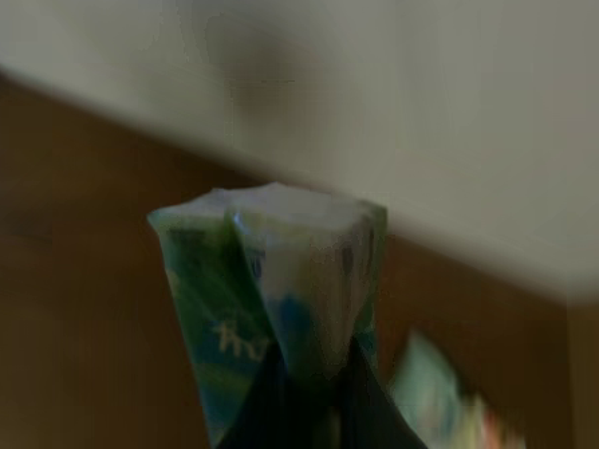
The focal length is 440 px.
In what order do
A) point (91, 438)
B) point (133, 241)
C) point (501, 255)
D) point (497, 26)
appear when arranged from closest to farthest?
1. point (497, 26)
2. point (91, 438)
3. point (133, 241)
4. point (501, 255)

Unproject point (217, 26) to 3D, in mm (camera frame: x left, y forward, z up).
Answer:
(47, 248, 114)

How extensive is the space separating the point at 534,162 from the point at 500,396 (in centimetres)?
29.8

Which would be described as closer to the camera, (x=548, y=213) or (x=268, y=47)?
(x=268, y=47)

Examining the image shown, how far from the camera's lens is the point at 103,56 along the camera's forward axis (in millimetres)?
289

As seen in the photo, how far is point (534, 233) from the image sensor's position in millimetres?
509

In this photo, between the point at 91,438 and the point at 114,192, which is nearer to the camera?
the point at 91,438

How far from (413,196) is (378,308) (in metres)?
0.120

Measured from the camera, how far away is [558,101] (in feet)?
0.918

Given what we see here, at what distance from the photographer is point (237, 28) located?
24.8cm

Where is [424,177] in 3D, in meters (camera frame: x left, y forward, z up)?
(-0.116, 0.402, 0.044)

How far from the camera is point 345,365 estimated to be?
0.079m

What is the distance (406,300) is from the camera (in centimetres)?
46.5

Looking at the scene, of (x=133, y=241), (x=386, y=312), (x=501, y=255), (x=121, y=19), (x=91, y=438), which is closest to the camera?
(x=121, y=19)

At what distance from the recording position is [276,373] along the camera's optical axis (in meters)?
0.078

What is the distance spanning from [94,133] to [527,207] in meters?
0.411

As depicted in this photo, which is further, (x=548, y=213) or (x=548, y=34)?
(x=548, y=213)

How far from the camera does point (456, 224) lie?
494 mm

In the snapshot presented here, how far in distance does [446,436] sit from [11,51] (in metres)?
0.465

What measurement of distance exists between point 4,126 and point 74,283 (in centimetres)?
12.4

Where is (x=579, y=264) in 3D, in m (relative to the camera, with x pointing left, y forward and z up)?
(-0.384, 0.587, -0.055)

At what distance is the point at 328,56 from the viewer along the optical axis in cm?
26.3

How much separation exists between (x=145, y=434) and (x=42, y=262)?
14.4cm
